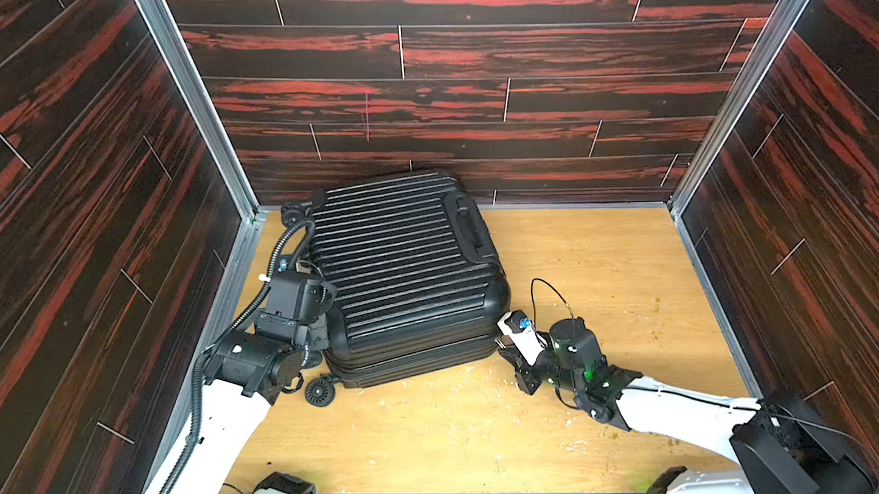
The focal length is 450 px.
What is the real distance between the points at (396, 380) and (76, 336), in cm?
53.1
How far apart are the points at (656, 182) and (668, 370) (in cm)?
51.2
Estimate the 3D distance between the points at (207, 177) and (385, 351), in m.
0.656
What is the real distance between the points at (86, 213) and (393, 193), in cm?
52.5
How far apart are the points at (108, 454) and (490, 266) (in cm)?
72.8
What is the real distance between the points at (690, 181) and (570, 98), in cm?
43.5
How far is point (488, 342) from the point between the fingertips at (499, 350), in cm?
3.4
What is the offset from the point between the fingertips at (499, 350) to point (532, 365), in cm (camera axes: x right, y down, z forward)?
4.4, 0.4, -10.0
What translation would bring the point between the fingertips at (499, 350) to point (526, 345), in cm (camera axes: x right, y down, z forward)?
3.2, -3.3, -10.8
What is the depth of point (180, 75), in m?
0.930
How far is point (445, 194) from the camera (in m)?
0.957
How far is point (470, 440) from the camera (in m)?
0.846
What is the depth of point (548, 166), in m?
1.141
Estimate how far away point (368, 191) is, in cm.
96.2
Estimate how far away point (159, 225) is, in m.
0.878
